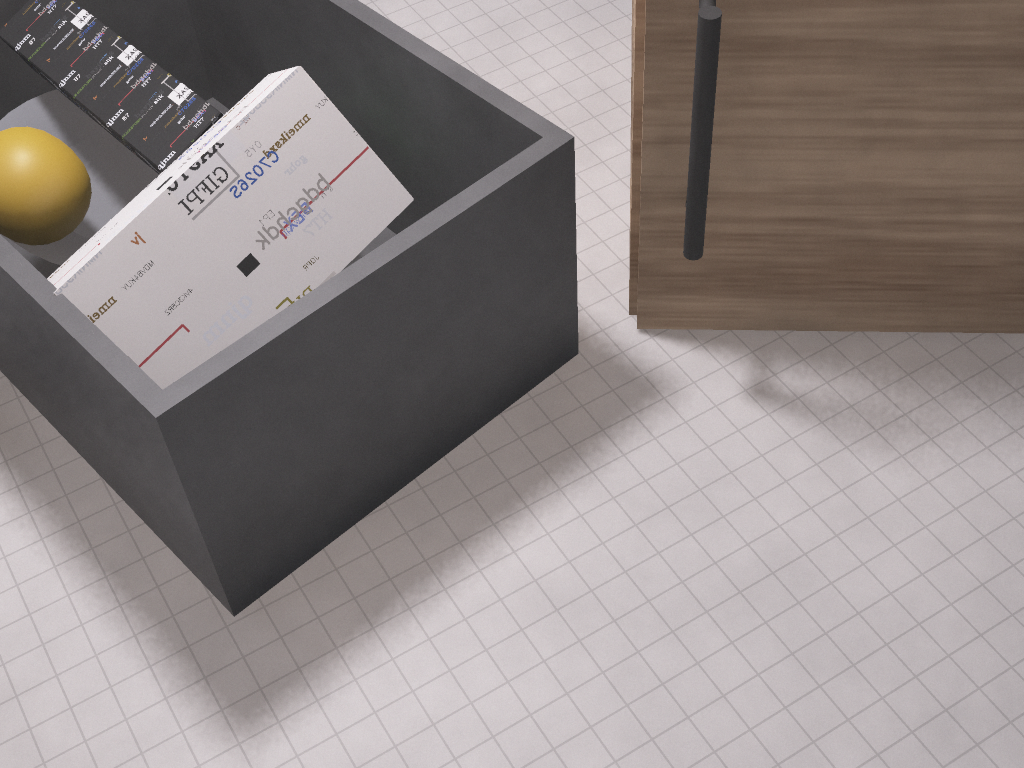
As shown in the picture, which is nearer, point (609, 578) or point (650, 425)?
point (609, 578)

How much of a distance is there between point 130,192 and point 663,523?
37.5cm

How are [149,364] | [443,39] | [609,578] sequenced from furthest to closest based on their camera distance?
[443,39], [609,578], [149,364]

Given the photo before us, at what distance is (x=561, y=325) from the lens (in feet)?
2.668

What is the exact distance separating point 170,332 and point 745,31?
320 millimetres

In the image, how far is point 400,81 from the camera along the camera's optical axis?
2.614ft

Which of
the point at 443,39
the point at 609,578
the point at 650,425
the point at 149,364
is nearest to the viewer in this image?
the point at 149,364

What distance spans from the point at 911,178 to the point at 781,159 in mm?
72

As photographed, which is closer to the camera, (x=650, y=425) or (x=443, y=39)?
(x=650, y=425)

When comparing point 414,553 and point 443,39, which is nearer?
point 414,553

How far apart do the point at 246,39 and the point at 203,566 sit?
38.0cm

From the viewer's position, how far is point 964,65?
0.690 metres

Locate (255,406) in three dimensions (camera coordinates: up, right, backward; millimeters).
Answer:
(-11, -121, -654)

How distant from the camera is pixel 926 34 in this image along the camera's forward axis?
2.222 feet

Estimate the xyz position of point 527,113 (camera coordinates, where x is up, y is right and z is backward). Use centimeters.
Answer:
(14.3, 0.8, -73.0)

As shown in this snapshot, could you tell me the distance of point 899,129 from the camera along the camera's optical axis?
723mm

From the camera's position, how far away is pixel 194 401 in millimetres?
621

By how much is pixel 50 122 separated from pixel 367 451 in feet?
0.997

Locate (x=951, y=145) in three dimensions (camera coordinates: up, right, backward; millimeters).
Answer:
(125, 231, -729)

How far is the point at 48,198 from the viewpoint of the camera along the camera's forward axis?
0.742 m

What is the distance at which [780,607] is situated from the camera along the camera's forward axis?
726mm

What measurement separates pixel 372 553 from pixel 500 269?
0.171 metres

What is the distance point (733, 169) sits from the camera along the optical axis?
0.751 meters
